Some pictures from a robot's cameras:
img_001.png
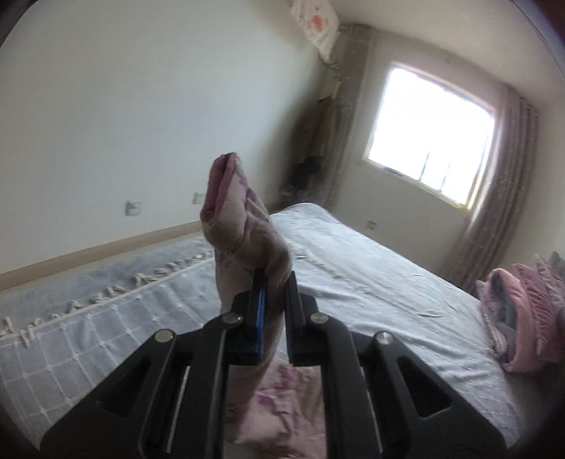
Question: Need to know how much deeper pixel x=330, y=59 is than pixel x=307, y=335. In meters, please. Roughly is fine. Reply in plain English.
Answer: Pixel x=330, y=59 sits 1.7 m further back.

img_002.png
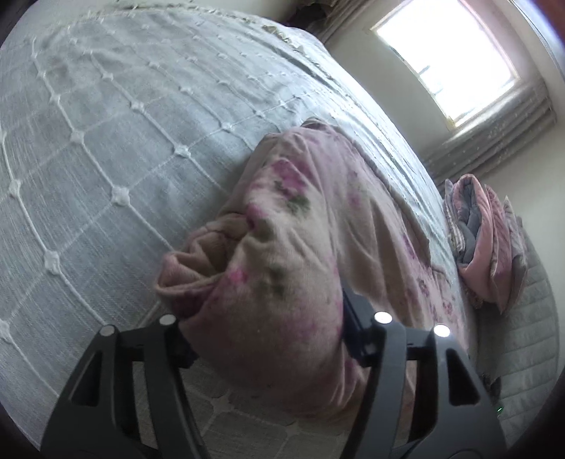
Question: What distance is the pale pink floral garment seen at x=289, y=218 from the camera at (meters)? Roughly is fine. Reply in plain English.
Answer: 0.1 m.

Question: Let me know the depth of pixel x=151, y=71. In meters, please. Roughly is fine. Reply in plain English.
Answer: 0.2 m or so.

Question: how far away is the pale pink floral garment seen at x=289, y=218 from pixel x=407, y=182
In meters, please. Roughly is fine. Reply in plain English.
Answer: 0.7 m or so.

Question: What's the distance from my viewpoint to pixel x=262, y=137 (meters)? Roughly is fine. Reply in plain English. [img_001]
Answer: Roughly 1.8 m.

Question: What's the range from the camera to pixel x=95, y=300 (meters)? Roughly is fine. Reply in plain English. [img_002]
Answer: That's 0.1 m.

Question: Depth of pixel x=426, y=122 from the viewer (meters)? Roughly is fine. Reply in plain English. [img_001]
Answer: Around 1.9 m.

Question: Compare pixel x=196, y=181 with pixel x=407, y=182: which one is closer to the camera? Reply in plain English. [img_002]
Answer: Pixel x=196, y=181.

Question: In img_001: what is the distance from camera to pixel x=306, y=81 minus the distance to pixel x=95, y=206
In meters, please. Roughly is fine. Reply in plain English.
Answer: Roughly 1.0 m farther from the camera.

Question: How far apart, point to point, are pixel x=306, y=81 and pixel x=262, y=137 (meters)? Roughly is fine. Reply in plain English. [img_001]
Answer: Close to 0.8 m.

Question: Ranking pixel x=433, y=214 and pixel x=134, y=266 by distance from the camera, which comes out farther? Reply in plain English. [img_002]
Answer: Pixel x=433, y=214, by depth.

